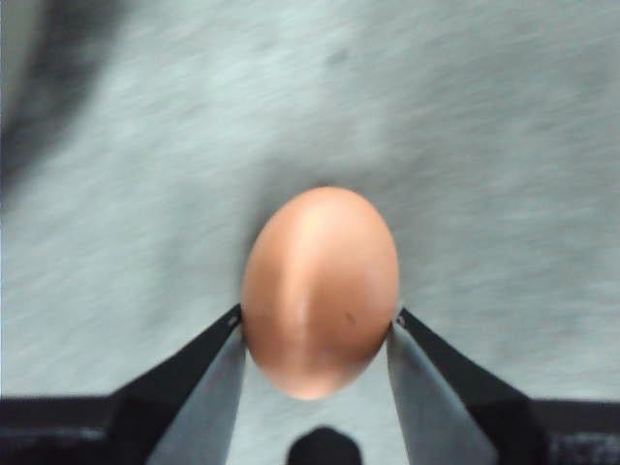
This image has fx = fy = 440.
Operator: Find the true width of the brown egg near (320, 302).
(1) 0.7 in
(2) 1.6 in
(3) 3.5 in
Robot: 2
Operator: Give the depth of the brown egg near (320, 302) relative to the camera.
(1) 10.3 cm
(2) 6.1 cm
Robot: 1
